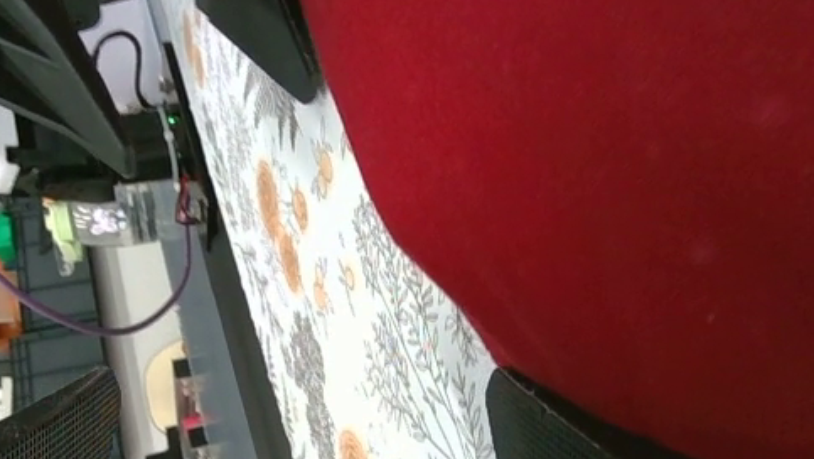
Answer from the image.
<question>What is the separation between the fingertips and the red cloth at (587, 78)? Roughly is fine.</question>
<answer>About 8 centimeters</answer>
